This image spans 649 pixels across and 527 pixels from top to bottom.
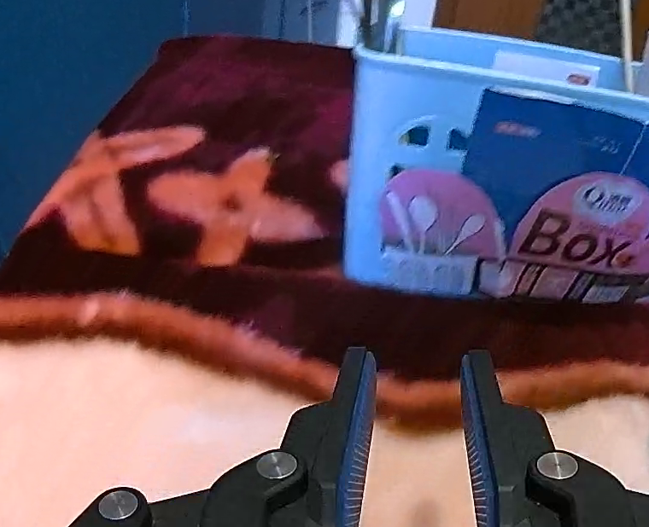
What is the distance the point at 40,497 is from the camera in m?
0.159

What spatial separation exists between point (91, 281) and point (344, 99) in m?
0.249

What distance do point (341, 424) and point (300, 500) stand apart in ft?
0.064

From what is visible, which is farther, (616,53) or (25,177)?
(616,53)

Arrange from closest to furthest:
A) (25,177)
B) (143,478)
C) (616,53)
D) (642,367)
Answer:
(143,478)
(642,367)
(25,177)
(616,53)

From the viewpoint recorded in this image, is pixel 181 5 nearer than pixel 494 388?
No

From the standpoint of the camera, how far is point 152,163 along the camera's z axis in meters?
0.315

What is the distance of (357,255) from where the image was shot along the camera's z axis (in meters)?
0.251

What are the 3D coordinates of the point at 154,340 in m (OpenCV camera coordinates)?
(-0.074, 0.033, 0.218)

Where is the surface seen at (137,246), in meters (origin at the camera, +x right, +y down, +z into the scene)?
(-0.106, -0.008, 0.287)

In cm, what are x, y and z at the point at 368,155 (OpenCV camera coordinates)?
(1.8, -4.5, 21.7)

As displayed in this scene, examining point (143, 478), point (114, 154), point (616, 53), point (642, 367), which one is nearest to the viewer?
point (143, 478)

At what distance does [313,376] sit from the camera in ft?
0.683

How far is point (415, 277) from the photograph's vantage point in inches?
9.62

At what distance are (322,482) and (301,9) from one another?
53.20 inches

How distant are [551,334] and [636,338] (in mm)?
48

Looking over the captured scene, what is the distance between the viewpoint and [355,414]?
100mm

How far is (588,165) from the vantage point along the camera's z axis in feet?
0.600

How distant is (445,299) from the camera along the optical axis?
24.4cm

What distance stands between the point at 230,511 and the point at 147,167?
0.896 feet

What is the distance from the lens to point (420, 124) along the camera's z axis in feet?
0.660

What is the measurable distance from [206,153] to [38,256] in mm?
128

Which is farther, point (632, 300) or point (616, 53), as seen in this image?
point (616, 53)
